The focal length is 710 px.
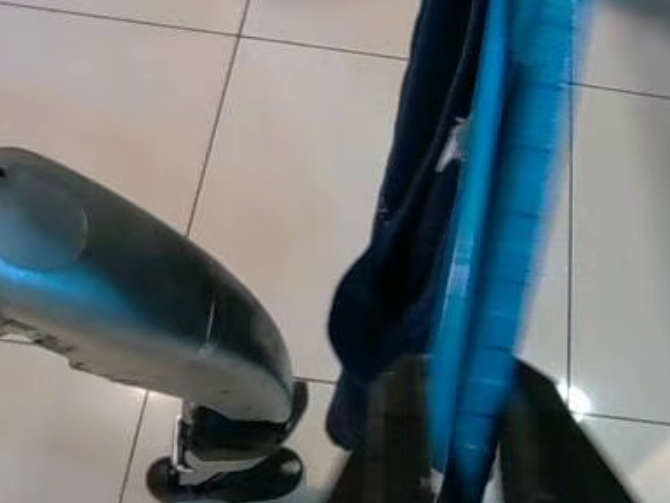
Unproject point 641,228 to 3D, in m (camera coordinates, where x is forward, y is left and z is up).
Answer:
(1.009, -0.458, 0.034)

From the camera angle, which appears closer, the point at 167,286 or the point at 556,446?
the point at 556,446

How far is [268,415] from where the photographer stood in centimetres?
59.0

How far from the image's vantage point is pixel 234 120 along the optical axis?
1147mm

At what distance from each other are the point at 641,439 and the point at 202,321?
677 mm

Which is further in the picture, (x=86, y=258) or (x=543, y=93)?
(x=86, y=258)

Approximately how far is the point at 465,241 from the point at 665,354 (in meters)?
0.942

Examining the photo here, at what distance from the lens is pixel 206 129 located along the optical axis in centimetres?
114.2

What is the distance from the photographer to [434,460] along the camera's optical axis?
0.271 feet

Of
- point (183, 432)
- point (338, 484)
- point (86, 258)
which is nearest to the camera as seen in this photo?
point (338, 484)

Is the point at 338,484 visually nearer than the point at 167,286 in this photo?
Yes

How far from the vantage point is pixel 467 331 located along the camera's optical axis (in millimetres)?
87

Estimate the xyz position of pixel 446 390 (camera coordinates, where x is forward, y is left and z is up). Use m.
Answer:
(0.089, -0.014, -0.018)

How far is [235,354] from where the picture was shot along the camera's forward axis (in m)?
0.458

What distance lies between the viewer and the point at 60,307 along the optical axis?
1.149 feet

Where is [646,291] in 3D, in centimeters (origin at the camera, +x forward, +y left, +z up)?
(95.9, -44.5, -5.6)

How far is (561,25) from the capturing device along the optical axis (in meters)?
0.086

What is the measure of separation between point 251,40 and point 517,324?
1.213 meters

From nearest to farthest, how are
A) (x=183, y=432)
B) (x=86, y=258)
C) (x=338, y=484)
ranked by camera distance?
(x=338, y=484) < (x=86, y=258) < (x=183, y=432)

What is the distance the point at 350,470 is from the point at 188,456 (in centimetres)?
62.3

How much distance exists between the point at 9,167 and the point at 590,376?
0.776 metres

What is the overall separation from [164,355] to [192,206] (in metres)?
0.678

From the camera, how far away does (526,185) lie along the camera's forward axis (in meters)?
0.084
